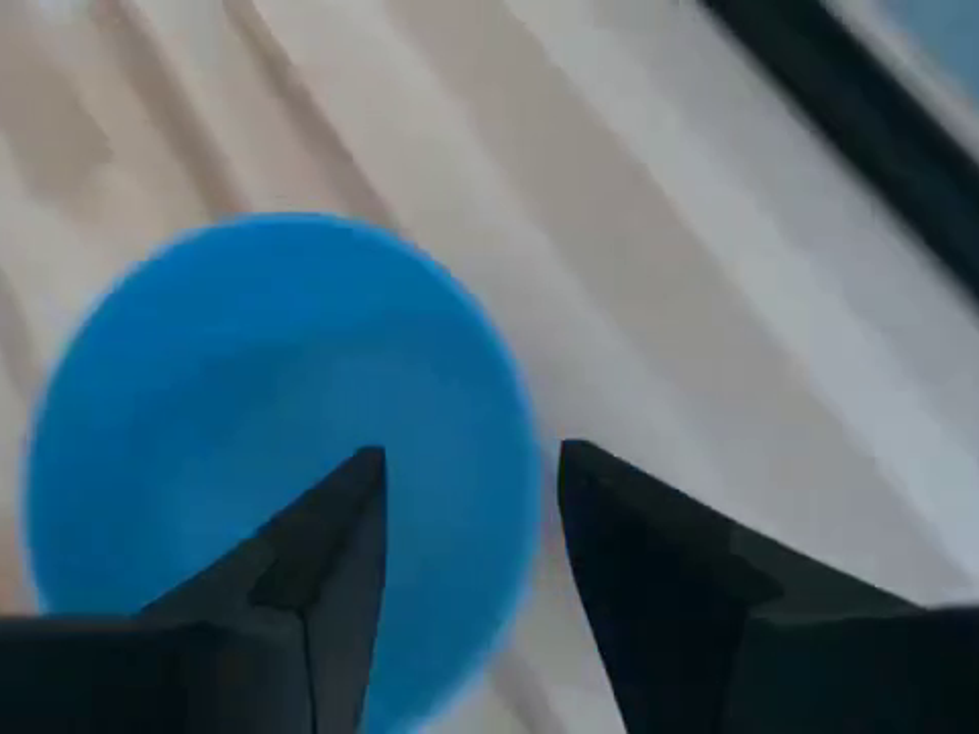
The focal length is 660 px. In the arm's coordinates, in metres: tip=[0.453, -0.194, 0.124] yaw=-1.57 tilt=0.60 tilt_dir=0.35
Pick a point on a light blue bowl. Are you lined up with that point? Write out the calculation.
Light blue bowl: pixel (288, 345)
Spot straight below the gripper: (513, 487)
Offset right in the image ≈ -0.084 m
Offset up in the image ≈ 0.052 m
Image right, in the arm's axes = (cos(yaw), sin(yaw)) = (cos(-1.57), sin(-1.57)) = (0.001, -1.000)
Image up, in the arm's axes = (-sin(yaw), cos(yaw)) = (1.000, 0.001)
Move = offset right · image right + offset up · image up = -0.084 · (0.001, -1.000) + 0.052 · (1.000, 0.001) = (0.052, 0.084) m
Goal = tip + move = (0.453, -0.194) + (0.052, 0.084) = (0.505, -0.110) m
Length of the move = √(0.052² + 0.084²) = 0.099 m
Lined up (within 0.02 m)? 0.099 ≥ 0.02, so no
